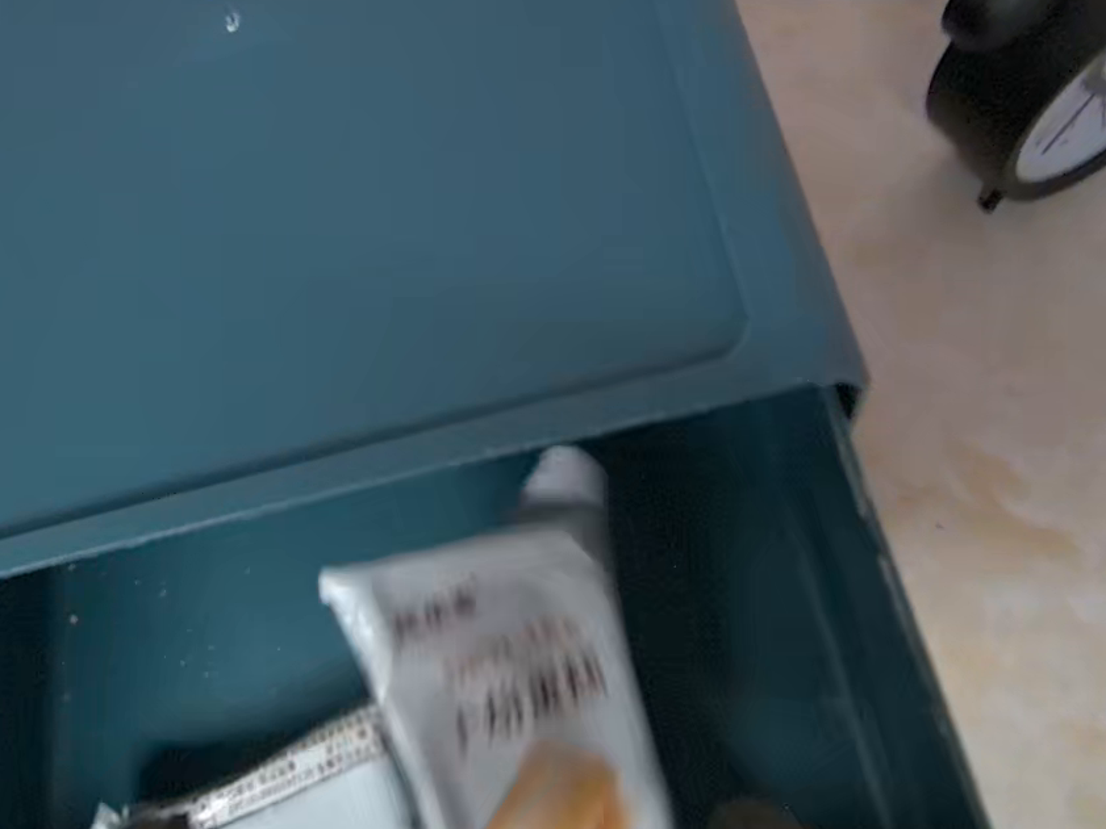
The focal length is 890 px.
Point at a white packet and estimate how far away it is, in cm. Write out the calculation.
Location: (481, 626)
Edges: (411, 795), (646, 730)
Span in the image = sqrt((646 - 411)**2 + (795 - 730)**2) = 244 px
Real span ~ 4.4 cm
Distance = focal length * real span / span in the image = 890 * 4.4 / 244 = 16.0 cm
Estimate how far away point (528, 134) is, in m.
0.15
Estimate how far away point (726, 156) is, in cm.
13.8
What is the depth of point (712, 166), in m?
0.14
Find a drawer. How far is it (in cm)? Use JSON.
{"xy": [34, 696], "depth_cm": 20.8}
